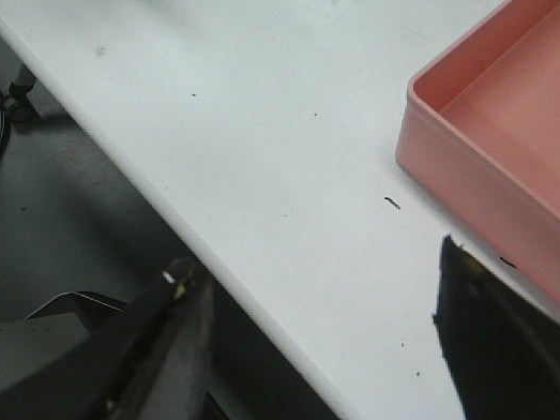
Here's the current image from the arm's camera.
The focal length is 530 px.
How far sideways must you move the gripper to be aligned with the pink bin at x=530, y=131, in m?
My estimate is 0.185 metres to the right.

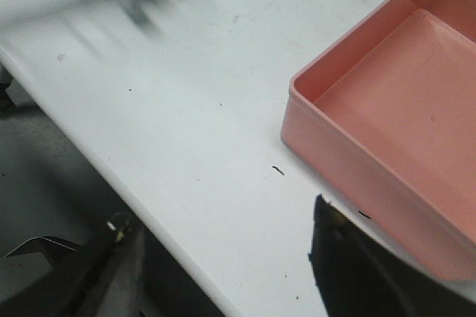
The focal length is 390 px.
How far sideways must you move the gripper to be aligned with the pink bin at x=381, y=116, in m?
My estimate is 0.185 metres to the right.

